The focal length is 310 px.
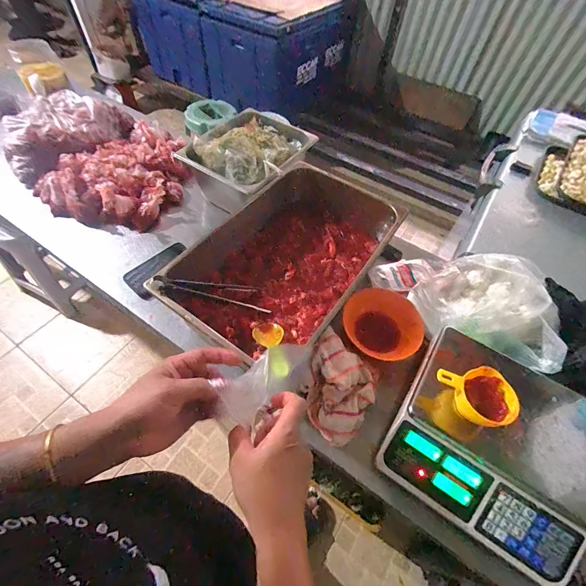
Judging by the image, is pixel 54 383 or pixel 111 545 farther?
pixel 54 383

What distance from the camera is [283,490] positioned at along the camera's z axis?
0.326 m

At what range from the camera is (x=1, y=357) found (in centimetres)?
138.9

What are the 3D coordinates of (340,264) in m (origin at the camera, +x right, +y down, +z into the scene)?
(0.117, -0.071, 0.760)

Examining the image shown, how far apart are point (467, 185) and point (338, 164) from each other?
93.0 cm

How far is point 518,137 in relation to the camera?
3.870 ft

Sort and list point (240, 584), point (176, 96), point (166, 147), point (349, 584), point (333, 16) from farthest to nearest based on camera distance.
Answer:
point (333, 16)
point (176, 96)
point (349, 584)
point (166, 147)
point (240, 584)

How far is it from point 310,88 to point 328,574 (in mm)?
2531

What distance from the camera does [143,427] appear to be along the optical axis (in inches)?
12.58

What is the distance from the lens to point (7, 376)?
53.16 inches

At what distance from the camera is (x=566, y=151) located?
1076mm

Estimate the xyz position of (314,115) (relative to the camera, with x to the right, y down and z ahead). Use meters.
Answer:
(0.155, -1.282, 2.237)

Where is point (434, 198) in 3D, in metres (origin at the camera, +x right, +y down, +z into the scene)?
(0.999, -0.671, 2.196)

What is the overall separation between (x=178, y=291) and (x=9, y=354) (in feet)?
4.458

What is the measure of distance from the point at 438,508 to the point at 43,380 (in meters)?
1.587

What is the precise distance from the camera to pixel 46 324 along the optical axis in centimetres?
148.9

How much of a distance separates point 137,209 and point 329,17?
6.877 feet

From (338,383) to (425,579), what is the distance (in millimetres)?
1018

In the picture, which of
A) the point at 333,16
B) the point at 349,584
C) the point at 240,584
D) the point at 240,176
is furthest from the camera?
the point at 333,16

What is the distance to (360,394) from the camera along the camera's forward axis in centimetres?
59.0

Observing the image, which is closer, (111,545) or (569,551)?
(111,545)

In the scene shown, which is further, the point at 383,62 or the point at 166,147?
the point at 383,62

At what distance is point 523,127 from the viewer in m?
1.202
